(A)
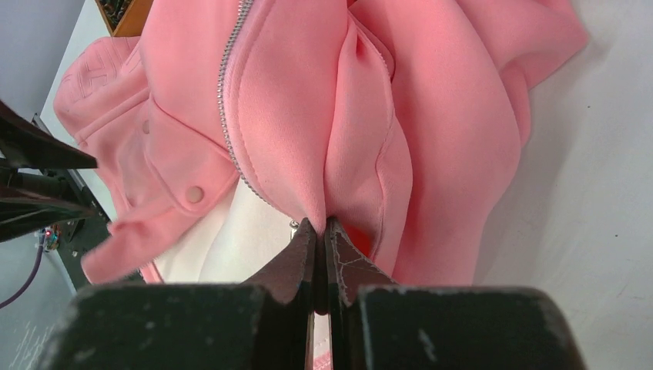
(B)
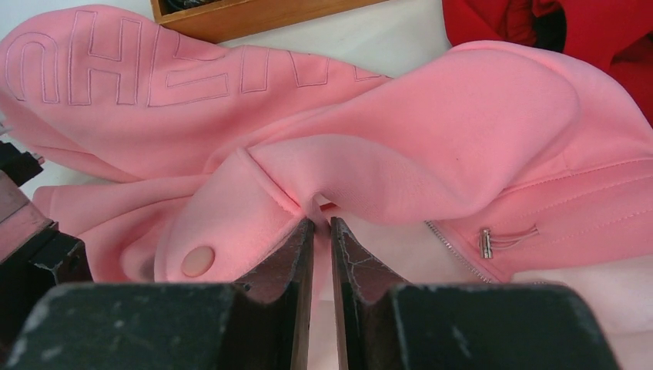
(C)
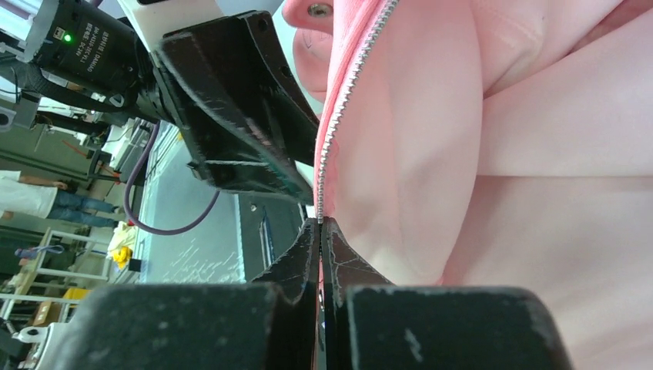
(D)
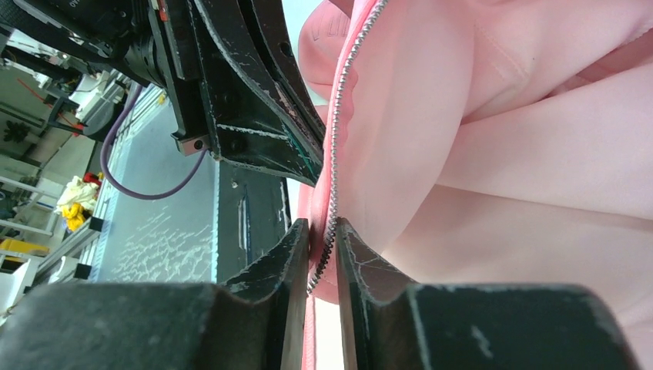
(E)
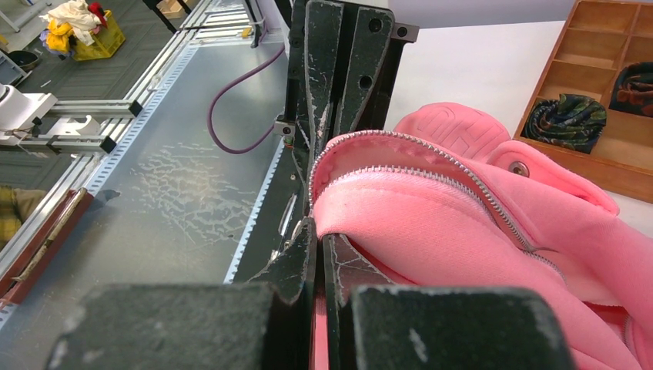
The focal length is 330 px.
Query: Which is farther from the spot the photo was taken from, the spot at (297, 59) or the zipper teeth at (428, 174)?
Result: The spot at (297, 59).
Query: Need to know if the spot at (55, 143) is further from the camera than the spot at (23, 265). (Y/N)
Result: Y.
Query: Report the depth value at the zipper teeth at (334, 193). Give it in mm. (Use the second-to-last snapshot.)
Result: 135 mm.
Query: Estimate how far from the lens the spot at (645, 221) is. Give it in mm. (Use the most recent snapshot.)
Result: 393 mm.
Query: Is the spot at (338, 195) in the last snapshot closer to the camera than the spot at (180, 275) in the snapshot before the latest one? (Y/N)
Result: Y.
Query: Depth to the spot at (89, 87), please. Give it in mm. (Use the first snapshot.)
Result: 438 mm.
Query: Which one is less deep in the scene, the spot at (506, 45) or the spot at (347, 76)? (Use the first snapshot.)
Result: The spot at (347, 76).
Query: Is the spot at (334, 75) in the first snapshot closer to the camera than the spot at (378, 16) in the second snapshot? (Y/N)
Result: Y.
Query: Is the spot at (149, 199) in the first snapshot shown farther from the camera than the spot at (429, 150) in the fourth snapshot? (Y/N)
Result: Y.
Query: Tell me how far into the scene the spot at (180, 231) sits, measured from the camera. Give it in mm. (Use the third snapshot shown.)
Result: 454 mm.
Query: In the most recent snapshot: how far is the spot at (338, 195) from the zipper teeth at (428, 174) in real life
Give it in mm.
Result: 41 mm.
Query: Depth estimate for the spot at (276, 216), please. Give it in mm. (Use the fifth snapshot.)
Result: 509 mm.
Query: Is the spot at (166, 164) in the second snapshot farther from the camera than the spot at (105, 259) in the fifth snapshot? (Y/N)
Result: N.
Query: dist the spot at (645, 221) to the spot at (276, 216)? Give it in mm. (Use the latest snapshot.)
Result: 469 mm.
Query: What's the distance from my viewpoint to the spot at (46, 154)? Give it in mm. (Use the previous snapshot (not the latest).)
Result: 4506 mm.
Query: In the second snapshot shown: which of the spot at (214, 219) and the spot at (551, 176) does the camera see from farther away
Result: The spot at (551, 176).
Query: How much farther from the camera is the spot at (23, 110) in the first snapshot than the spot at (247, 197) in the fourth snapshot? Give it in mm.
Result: 298 mm.
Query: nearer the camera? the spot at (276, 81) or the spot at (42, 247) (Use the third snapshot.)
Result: The spot at (276, 81).
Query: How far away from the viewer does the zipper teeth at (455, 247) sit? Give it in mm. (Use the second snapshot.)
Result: 267 mm.
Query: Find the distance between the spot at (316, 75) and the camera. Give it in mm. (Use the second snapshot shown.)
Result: 296 mm.
